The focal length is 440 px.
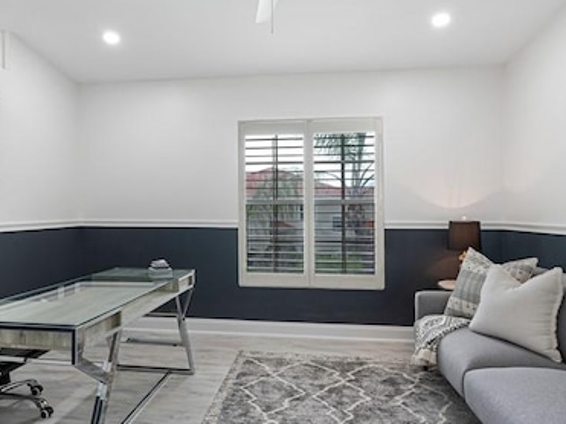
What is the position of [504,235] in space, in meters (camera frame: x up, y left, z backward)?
(-0.22, -2.09, -4.31)

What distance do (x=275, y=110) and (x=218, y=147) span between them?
27.4 inches

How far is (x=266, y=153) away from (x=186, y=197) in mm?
959

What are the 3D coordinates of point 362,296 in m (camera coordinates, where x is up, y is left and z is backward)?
(-0.84, -0.78, -4.41)

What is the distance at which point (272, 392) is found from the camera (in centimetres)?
301

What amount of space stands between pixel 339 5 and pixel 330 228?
6.82ft

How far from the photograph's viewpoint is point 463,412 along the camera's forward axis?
9.02 ft

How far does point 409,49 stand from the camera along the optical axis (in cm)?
394

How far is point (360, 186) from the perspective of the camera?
443cm

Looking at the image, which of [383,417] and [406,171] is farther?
[406,171]

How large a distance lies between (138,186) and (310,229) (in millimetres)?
1905

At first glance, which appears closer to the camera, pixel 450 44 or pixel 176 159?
pixel 450 44

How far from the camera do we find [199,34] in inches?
140

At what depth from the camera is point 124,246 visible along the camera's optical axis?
467 cm

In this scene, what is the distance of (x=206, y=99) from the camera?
4.58 meters

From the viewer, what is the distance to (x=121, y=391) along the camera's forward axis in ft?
9.86

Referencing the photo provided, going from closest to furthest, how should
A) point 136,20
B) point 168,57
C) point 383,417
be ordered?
point 383,417
point 136,20
point 168,57

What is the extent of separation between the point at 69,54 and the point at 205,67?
125 centimetres

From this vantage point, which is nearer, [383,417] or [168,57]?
[383,417]

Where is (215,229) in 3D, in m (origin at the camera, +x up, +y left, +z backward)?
(-0.18, 0.71, -4.56)

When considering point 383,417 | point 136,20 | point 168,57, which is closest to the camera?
point 383,417

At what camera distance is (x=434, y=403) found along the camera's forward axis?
287 cm

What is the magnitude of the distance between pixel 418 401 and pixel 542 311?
94 centimetres
